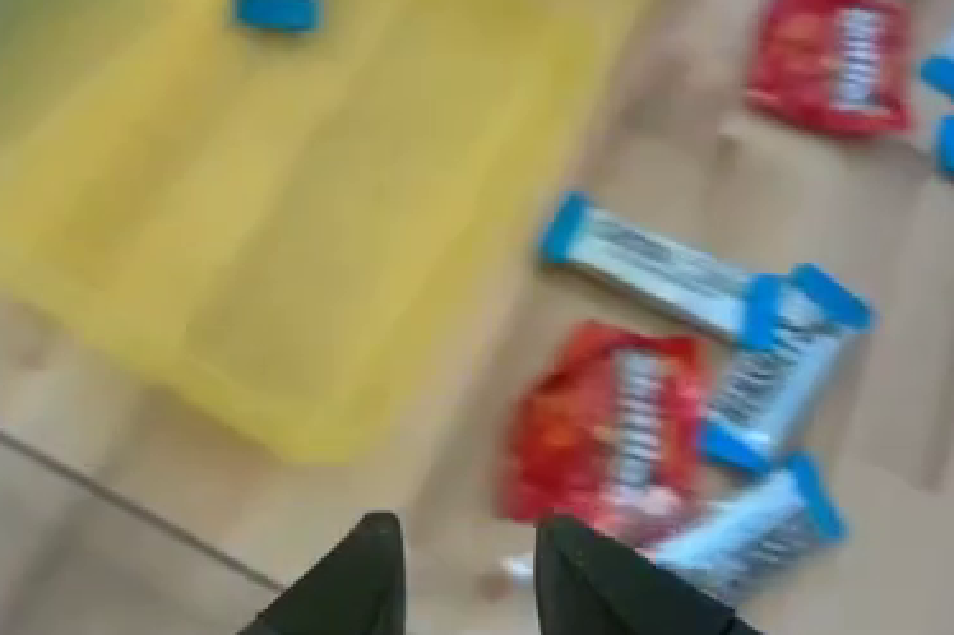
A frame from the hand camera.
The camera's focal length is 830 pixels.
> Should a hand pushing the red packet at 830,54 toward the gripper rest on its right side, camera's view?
yes
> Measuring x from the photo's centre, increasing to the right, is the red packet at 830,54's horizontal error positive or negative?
positive
